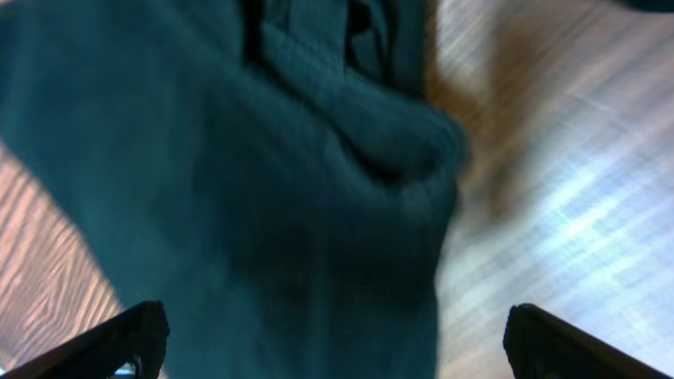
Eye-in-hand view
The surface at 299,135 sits 122 millimeters from the camera.
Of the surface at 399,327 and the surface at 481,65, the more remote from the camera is the surface at 399,327.
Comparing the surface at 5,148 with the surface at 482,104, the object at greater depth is the surface at 5,148.
